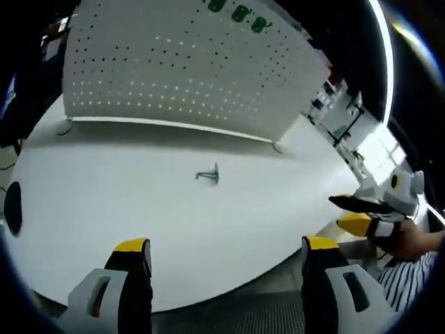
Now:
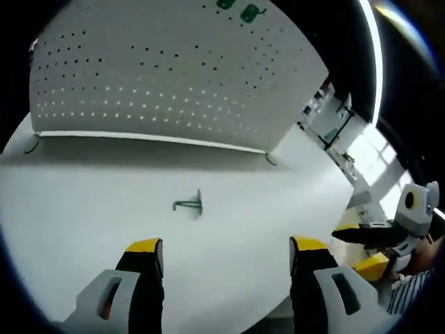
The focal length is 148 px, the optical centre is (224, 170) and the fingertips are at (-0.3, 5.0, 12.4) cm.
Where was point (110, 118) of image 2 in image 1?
[133, 107]
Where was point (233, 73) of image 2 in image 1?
[241, 73]
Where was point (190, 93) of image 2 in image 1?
[202, 88]
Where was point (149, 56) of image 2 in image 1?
[165, 57]
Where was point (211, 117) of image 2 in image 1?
[220, 108]
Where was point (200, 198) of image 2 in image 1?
[217, 170]
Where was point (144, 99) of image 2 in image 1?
[162, 91]
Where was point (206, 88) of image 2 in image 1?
[217, 84]
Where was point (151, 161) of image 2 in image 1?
[172, 142]
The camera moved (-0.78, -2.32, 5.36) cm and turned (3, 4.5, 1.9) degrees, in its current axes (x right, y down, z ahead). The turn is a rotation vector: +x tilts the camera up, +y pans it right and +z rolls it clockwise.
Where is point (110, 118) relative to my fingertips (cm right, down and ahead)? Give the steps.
Same point in image 1: (133, 107)
Lens distortion: too large to triangulate
Depth ~ 20.3 cm
Right of the camera ~ -21.4 cm
Down from the camera ~ -9.7 cm
From the fingertips = (right, down, depth) - fingertips = (-21.4, -9.7, 20.3) - (-0.3, 5.0, 12.4) = (-21.1, -14.7, 7.9) cm
Is that point where the fingertips would close? no
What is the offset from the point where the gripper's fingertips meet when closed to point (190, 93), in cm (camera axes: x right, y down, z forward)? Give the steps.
Same point in image 1: (202, 88)
Lens distortion: too large to triangulate
Depth ~ 24.5 cm
Right of the camera ~ -6.4 cm
Down from the camera ~ -14.4 cm
From the fingertips = (right, down, depth) - fingertips = (-6.4, -14.4, 24.5) - (-0.3, 5.0, 12.4) = (-6.1, -19.4, 12.1) cm
Is that point where the fingertips would close? no
